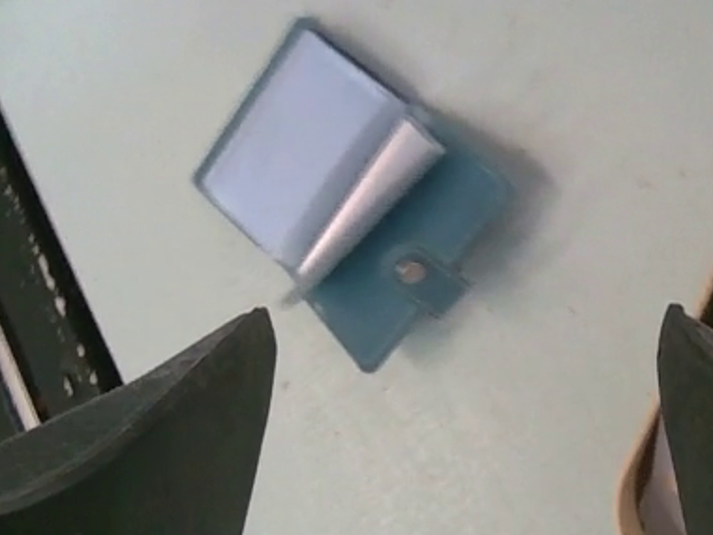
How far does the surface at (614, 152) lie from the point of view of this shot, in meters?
Around 0.330 meters
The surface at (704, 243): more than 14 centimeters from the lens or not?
Yes
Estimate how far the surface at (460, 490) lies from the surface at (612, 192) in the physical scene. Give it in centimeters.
Around 14.6 centimeters
